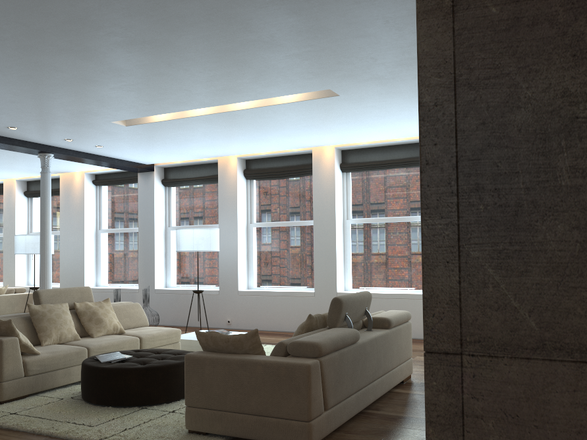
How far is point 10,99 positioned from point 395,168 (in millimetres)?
5549

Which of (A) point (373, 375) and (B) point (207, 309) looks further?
(B) point (207, 309)

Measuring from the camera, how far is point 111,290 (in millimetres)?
11389

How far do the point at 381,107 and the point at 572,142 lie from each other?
5.50 m

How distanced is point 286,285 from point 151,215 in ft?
9.82

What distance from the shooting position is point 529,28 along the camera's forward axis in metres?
1.54

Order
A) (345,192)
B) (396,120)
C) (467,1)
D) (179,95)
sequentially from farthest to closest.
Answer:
(345,192)
(396,120)
(179,95)
(467,1)

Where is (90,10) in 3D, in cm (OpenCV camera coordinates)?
(-140, -144, 404)

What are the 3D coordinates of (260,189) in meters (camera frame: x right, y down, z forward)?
(-0.59, -0.54, 10.42)

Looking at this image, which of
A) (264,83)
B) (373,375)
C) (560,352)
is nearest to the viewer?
(560,352)

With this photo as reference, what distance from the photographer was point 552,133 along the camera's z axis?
1.50 m

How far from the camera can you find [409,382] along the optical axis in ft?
19.1

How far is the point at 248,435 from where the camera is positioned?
392cm

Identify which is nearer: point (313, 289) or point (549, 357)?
point (549, 357)

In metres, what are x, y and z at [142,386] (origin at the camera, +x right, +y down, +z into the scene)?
(-1.28, 1.41, 4.91)

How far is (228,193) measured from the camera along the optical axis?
1027 centimetres

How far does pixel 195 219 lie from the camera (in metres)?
11.0

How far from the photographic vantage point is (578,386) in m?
1.45

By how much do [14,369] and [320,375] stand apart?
117 inches

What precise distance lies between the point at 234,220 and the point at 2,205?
657 cm

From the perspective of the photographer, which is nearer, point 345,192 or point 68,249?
point 345,192

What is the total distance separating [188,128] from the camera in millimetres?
7813

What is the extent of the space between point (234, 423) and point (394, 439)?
1.11 meters
